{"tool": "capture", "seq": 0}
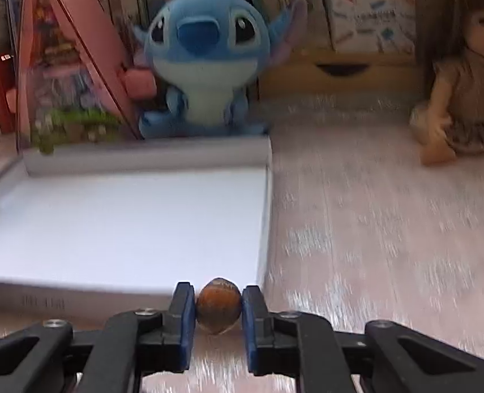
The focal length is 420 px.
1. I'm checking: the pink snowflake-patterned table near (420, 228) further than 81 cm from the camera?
No
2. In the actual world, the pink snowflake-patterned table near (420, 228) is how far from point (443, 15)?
About 25.4 cm, straight-line.
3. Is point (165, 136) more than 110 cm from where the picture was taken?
No
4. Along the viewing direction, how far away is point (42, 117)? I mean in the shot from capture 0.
I'd estimate 51.3 cm.
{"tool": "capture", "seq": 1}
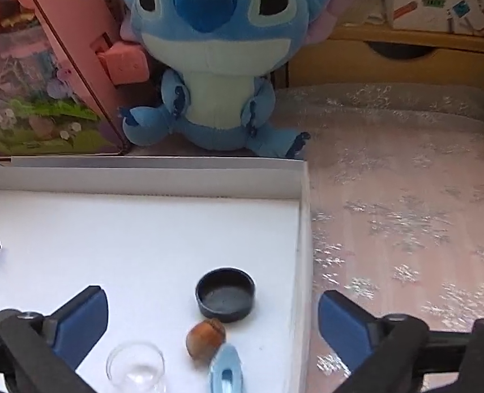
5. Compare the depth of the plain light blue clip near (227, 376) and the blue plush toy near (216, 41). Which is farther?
The blue plush toy is deeper.
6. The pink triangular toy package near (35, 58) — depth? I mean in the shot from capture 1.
I'd estimate 34.7 cm.
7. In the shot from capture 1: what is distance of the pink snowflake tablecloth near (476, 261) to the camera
Roughly 25.2 cm from the viewpoint.
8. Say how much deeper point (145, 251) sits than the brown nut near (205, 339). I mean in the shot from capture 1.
About 7.1 cm further away.
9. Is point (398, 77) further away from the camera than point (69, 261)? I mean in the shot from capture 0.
Yes
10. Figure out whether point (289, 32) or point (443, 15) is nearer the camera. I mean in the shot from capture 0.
It looks like point (443, 15) is nearer.
